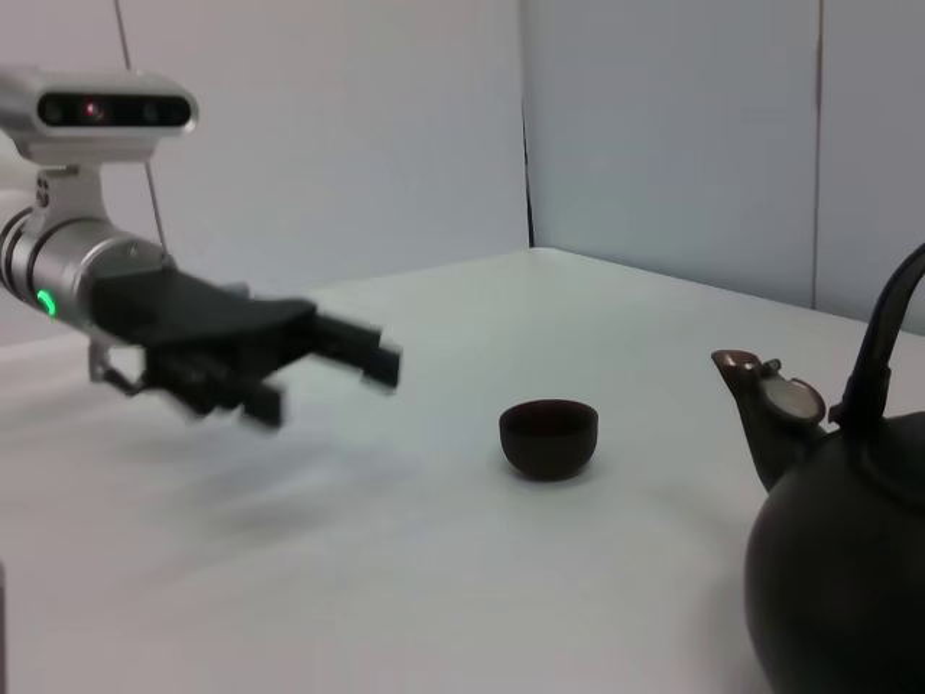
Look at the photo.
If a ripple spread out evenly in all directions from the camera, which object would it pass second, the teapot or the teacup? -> The teacup
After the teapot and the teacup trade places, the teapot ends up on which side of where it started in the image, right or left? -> Left
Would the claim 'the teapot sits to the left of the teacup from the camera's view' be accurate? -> No
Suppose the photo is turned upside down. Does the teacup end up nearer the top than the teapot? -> No
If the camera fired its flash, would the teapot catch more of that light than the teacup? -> Yes
